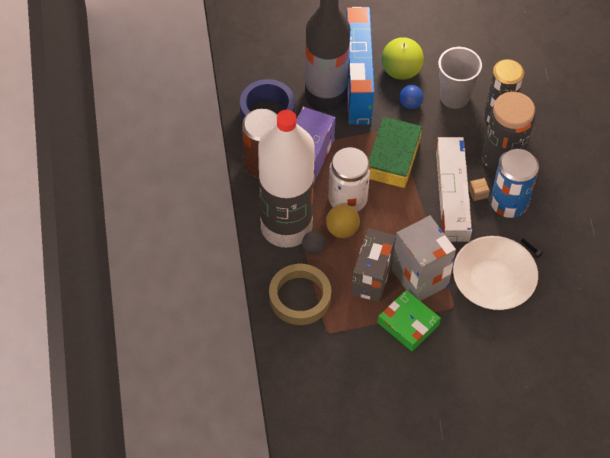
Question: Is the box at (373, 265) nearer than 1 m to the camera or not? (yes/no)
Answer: No

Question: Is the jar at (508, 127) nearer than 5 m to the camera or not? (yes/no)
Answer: Yes

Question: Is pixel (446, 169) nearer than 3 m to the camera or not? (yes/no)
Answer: Yes

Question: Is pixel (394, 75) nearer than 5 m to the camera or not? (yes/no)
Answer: Yes

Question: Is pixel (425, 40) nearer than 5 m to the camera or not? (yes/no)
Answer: Yes

